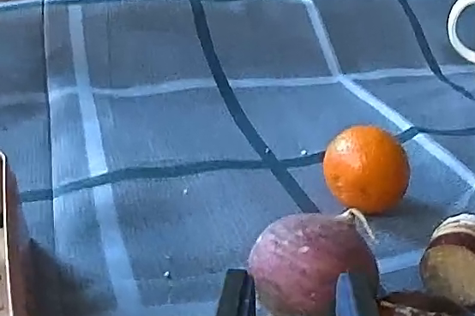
Tell me how wide the small orange at (363,163) is. In meters, please. A rough figure will do. Format: JSON
Answer:
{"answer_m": 0.05}
Tell me how far into the scene the small orange at (363,163) sits, measured from the camera. In meters, please. A rough figure will do. Format: JSON
Answer:
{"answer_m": 0.26}
